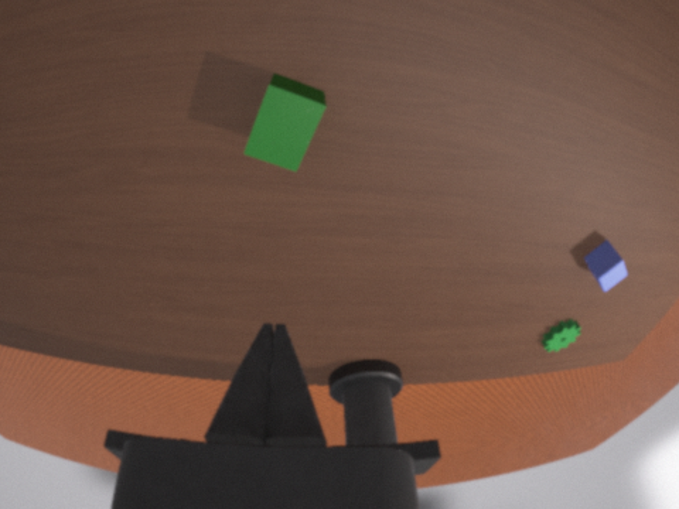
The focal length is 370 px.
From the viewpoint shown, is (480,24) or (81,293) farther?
(81,293)

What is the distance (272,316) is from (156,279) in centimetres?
11.4

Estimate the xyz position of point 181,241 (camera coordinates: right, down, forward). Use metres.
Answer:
(-0.126, -0.011, 0.273)

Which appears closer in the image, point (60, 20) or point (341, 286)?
point (60, 20)

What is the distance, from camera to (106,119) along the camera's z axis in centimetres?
19.9

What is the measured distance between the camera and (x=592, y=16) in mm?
168

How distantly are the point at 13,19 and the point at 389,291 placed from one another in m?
0.376

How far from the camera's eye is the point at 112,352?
37.6cm

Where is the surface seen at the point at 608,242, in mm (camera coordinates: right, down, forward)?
(273, -12, 300)

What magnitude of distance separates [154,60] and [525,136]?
25.3 centimetres

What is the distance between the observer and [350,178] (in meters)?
0.248

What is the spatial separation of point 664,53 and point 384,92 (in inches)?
9.58

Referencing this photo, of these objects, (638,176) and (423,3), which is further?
(638,176)

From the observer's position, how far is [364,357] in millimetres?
396

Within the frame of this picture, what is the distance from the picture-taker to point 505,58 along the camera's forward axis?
0.636 ft

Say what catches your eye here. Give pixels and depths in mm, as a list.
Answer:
- cube (606, 265): 293 mm
- block (286, 122): 188 mm
- gear (560, 335): 390 mm

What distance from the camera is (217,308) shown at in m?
0.329

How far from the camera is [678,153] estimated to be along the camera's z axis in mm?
237
